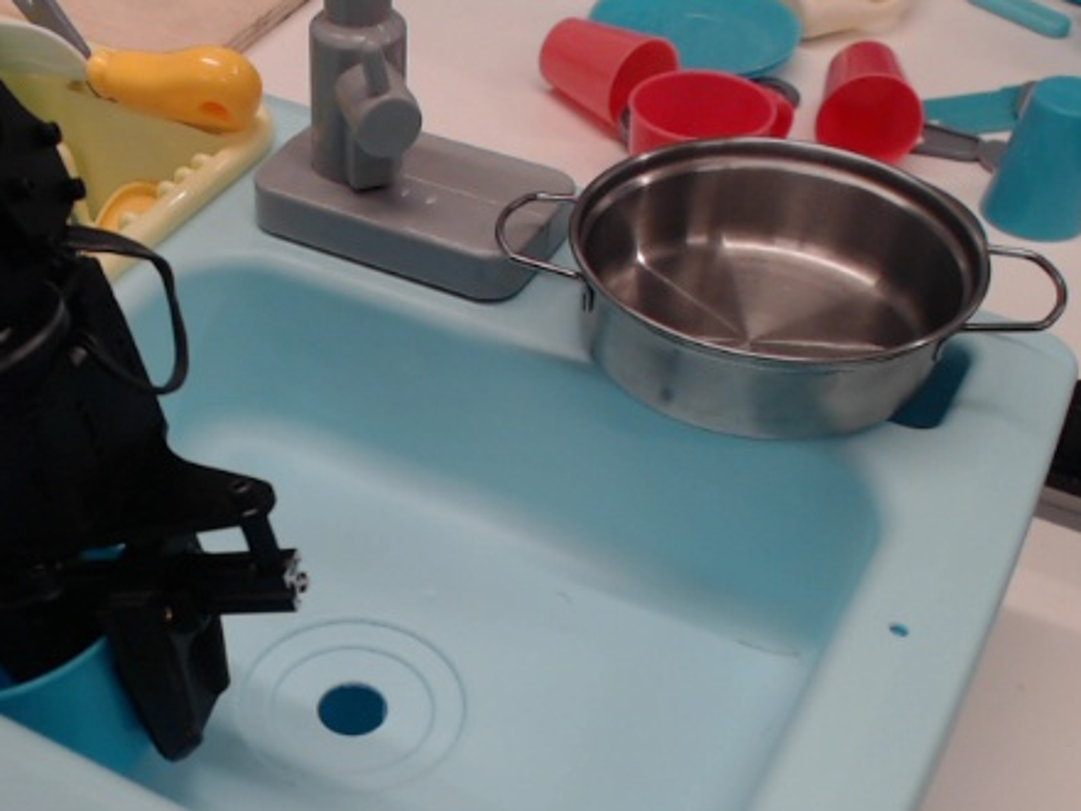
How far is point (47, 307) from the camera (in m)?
0.296
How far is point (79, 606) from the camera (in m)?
0.334
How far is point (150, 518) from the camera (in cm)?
31.1
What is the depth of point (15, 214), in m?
0.275
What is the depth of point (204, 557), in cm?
32.6
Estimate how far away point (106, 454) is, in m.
0.319
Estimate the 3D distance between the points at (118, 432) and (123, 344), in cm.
2.0
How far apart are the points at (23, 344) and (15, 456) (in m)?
0.026
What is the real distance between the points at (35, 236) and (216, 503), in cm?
6.5
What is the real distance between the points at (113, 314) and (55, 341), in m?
0.036
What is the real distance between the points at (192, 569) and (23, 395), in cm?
5.6
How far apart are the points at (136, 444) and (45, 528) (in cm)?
3.2
